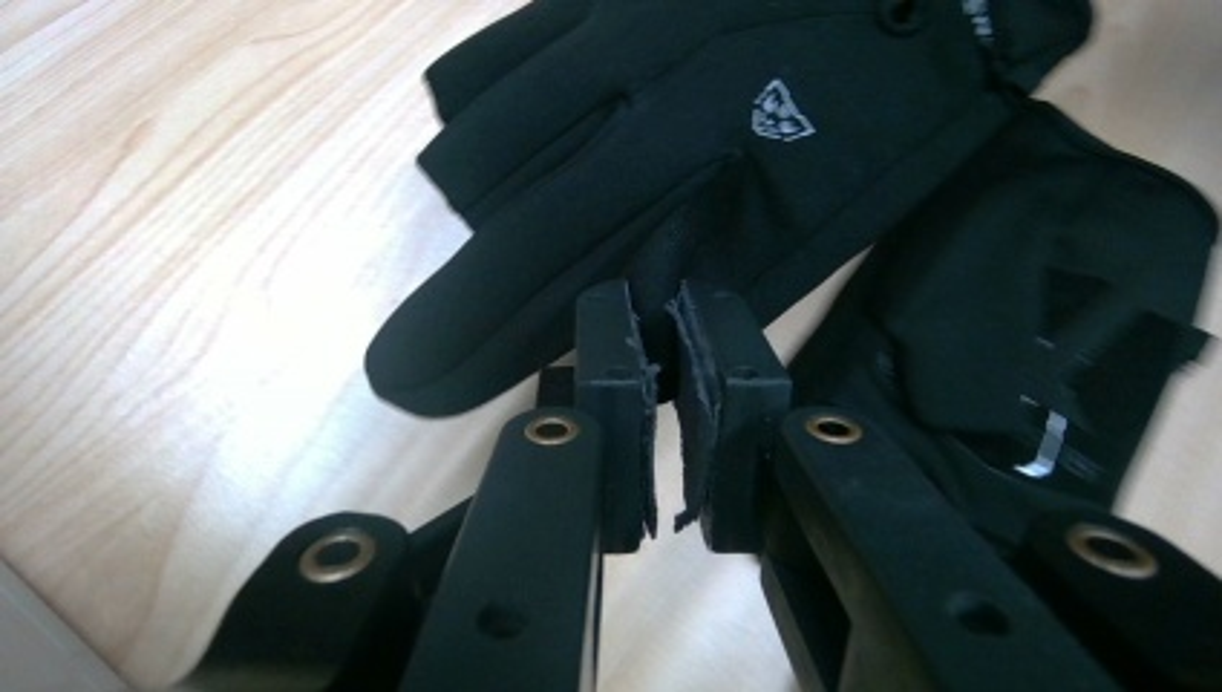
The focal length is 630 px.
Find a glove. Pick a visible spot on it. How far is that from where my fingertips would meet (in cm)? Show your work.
Where the fingertips would meet: at (638, 319), depth ≈ 10.8 cm
Glove: at (1004, 338), depth ≈ 18.3 cm
Ahead = object depth - fingertip depth = 18.3 - 10.8 = 7.5 cm
Right of the fingertips ≈ 11.1 cm
Down from the fingertips ≈ 0.2 cm
Straight-line distance = sqrt(ahead^2 + right^2 + down^2) = sqrt(7.5^2 + 11.1^2 + 0.2^2) = 13.4 cm
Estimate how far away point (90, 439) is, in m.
0.169
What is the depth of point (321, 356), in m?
0.181
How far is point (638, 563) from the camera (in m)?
0.170
